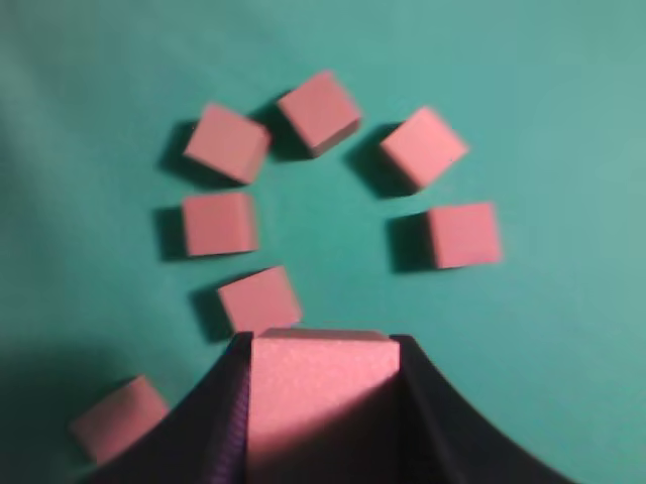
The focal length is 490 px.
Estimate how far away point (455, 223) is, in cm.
24.6
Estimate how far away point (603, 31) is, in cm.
27.7
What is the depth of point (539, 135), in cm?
27.3
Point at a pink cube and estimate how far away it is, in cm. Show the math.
Location: (321, 111)
Edges: (302, 85), (341, 139)
Apparent span = sqrt((341 - 302)^2 + (139 - 85)^2) = 67 px
Physical span: about 3.4 cm
Distance from the camera = focal length * physical span / apparent span = 490 * 3.4 / 67 = 24.9 cm
